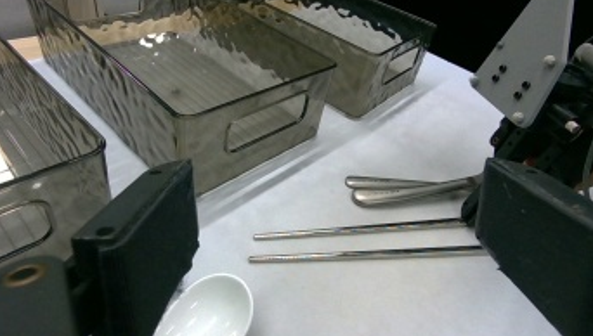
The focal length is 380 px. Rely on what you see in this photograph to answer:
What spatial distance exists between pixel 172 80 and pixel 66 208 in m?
0.22

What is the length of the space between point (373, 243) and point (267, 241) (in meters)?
0.08

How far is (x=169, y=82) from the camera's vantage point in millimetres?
387

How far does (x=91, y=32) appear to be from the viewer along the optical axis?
40.9 cm

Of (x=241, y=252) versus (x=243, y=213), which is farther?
(x=243, y=213)

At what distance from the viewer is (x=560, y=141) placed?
23.2 cm

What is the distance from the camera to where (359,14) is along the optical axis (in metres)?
0.50

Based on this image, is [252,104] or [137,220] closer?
[137,220]

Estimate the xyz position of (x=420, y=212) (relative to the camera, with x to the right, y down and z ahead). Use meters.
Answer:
(0.102, 0.036, 0.307)

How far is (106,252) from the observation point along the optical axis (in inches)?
2.46

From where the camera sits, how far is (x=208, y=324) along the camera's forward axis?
21.4cm

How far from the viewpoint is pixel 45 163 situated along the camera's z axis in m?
0.28

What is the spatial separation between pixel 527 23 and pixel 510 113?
0.176 ft

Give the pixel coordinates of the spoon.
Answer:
[205, 321]

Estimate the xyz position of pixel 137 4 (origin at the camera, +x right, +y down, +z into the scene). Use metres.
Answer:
(-0.181, -0.188, 0.427)

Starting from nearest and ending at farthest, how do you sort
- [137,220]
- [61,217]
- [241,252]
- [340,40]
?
[137,220] < [61,217] < [241,252] < [340,40]

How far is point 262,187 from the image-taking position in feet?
0.98

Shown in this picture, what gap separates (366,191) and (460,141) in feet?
0.51
